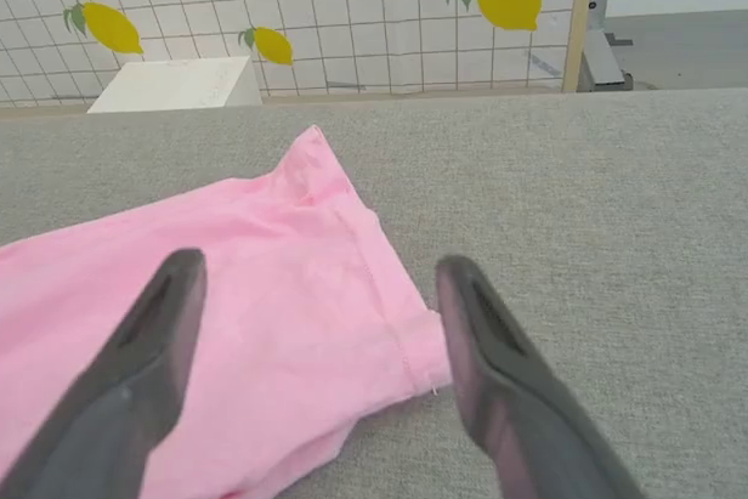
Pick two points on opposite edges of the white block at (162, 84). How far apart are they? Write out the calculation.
Real span ~ 23.8 cm
Opposite edges: (105, 88), (256, 80)
Span in pixels = sqrt((256 - 105)**2 + (88 - 80)**2) = 151 px
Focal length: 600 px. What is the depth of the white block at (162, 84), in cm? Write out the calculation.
Distance = focal length * real span / span in pixels = 600 * 23.8 / 151 = 94.6 cm
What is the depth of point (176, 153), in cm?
36.3
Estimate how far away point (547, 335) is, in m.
0.221
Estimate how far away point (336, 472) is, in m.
0.197
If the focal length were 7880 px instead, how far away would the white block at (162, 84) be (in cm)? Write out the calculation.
Distance = focal length * real span / span in pixels = 7880 * 23.8 / 151 = 1242.0 cm
